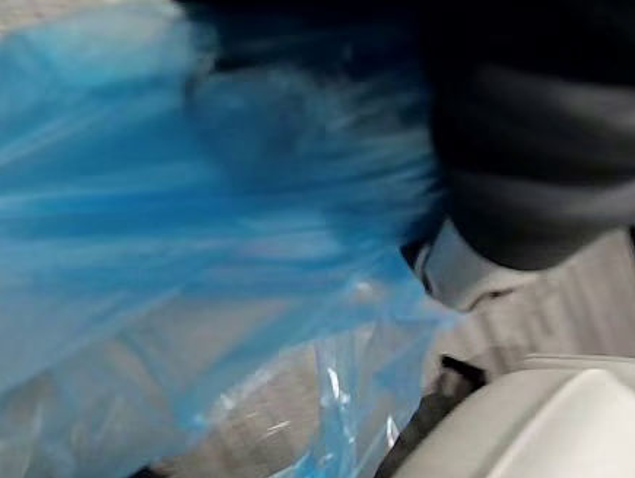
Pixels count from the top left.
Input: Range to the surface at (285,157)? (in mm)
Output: ~98 mm.
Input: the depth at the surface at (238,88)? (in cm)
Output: ~9.5 cm.
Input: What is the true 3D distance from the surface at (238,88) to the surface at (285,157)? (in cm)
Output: ~1.6 cm.
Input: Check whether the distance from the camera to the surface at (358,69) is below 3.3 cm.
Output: No.
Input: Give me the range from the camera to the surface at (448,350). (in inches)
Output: ~34.1 in.
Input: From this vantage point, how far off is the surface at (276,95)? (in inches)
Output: ~3.6 in.
